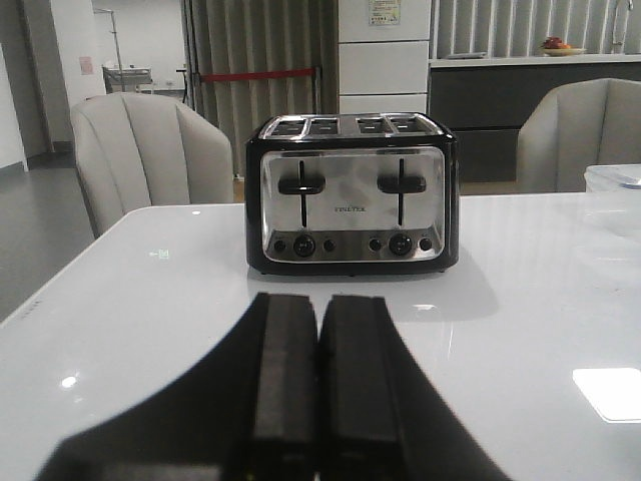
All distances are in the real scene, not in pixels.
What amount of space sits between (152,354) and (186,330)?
0.150ft

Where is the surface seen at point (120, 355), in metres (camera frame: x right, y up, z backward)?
(-0.191, -0.130, -0.470)

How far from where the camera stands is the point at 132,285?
0.615m

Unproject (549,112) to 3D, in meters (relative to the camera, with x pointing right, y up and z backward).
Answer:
(0.763, 0.353, -1.656)

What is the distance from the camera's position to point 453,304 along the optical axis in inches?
21.38

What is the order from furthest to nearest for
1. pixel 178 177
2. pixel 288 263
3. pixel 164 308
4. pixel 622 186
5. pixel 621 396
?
1. pixel 178 177
2. pixel 622 186
3. pixel 288 263
4. pixel 164 308
5. pixel 621 396

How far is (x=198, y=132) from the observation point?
5.360ft

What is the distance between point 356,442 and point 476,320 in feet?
1.545

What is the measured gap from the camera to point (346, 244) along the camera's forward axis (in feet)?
1.947

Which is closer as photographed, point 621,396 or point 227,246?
point 621,396

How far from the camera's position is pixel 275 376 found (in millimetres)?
86

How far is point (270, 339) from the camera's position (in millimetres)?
97

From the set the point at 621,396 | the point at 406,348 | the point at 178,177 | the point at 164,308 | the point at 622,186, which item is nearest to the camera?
the point at 406,348

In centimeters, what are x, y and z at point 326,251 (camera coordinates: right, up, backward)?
(0.6, -4.0, -59.5)

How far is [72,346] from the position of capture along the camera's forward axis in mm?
488

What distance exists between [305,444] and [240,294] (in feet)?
1.712

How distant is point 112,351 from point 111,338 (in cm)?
2.7

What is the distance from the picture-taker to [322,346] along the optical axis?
10.1cm

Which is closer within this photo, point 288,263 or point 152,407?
point 152,407

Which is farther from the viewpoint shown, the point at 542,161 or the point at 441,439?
the point at 542,161

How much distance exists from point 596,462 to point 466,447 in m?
0.337

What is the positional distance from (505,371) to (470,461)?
1.314ft

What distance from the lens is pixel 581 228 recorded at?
2.479ft
